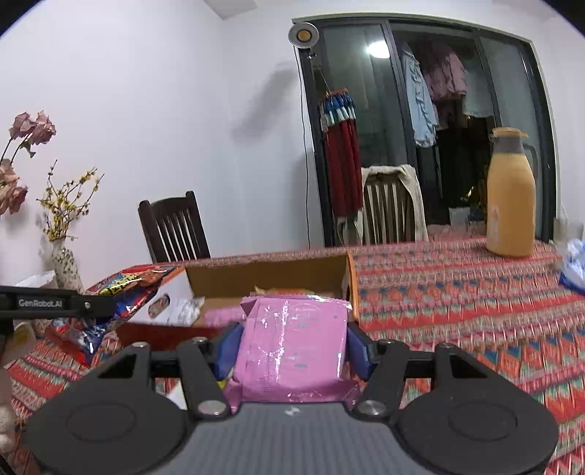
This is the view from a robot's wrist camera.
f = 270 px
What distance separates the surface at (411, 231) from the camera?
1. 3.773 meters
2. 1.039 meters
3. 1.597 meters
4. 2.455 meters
3
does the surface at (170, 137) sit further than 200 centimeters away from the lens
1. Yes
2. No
2
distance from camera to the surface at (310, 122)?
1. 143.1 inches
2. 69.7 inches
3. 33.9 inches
2
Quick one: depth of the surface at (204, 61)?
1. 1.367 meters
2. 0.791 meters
1
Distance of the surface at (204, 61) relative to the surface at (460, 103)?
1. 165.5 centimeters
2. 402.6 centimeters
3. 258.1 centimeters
3
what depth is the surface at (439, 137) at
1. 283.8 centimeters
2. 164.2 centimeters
1
